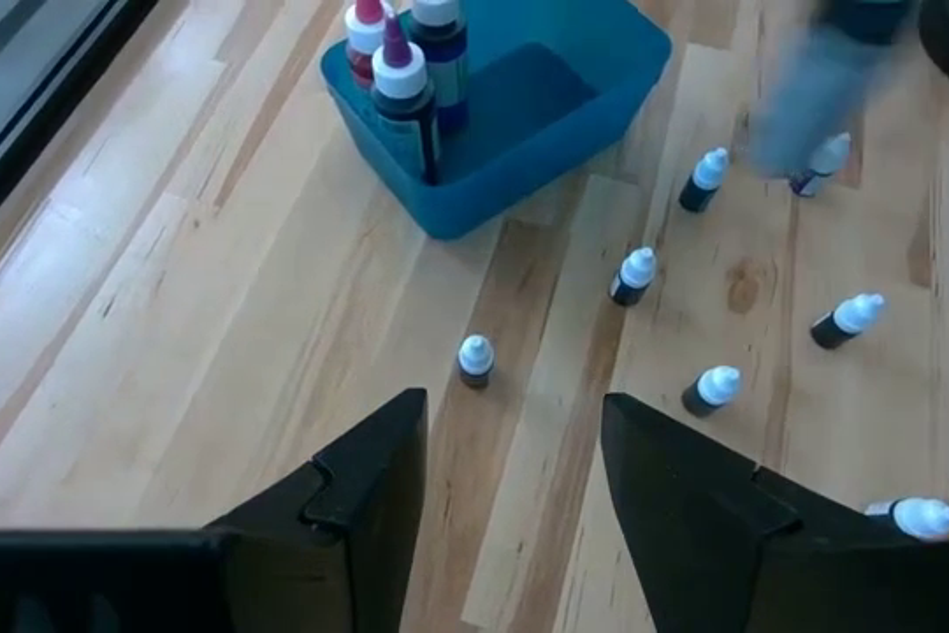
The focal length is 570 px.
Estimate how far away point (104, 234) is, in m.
0.359
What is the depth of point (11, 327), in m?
0.332
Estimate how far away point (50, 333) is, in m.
0.331
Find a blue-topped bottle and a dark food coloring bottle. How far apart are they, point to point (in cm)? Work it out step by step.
Blue-topped bottle: at (427, 32), depth: about 32.5 cm
Dark food coloring bottle: at (853, 317), depth: about 30.3 cm
Difference across the image: about 28.2 cm
Depth difference = 32.5 - 30.3 = 2.2 cm
Straight-line distance = sqrt(difference across the image^2 + depth difference^2) = sqrt(28.2^2 + 2.2^2) = 28.3 cm
